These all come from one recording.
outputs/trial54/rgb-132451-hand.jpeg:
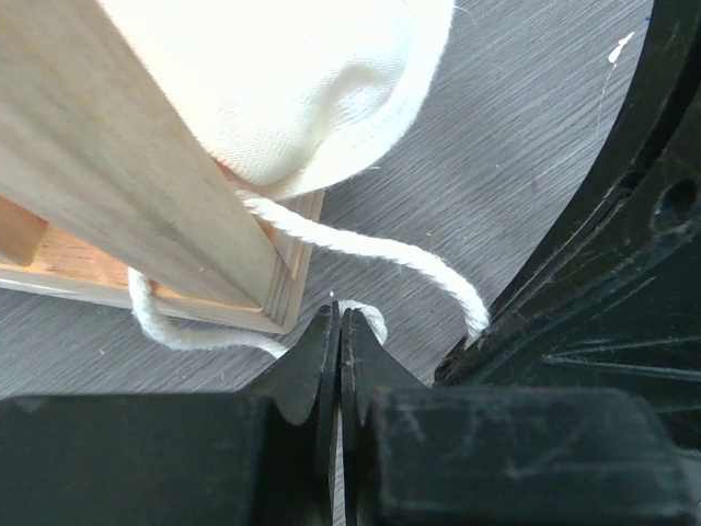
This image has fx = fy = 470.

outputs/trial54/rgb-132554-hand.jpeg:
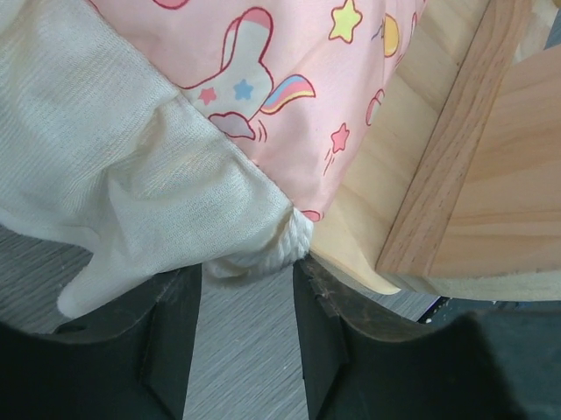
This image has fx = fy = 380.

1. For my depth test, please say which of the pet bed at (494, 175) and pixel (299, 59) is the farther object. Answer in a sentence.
Of the pet bed at (494, 175) and pixel (299, 59), the camera is farther from the pet bed at (494, 175).
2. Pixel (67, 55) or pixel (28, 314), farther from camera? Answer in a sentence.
Between pixel (67, 55) and pixel (28, 314), the one lying at greater depth is pixel (28, 314).
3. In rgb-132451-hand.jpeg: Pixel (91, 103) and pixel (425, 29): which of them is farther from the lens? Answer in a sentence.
As for pixel (91, 103) and pixel (425, 29), the farther away is pixel (425, 29).
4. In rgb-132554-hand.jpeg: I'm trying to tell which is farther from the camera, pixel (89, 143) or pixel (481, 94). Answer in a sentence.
Comparing how far pixel (89, 143) and pixel (481, 94) are from the camera, the farther is pixel (481, 94).
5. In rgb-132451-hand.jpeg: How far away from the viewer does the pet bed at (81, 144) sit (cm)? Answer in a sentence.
From where the picture was taken, the pet bed at (81, 144) is about 5.4 cm away.
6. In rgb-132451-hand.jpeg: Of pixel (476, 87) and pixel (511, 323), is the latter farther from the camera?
nope
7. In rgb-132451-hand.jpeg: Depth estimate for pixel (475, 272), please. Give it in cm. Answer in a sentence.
As far as I can tell, pixel (475, 272) is 24.7 cm from the camera.
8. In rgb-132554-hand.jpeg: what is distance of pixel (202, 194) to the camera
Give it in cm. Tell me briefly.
Pixel (202, 194) sits 10.6 cm from the camera.
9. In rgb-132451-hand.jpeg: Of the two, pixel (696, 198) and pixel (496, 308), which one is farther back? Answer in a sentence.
Between pixel (496, 308) and pixel (696, 198), the one that lies farther from the camera is pixel (496, 308).
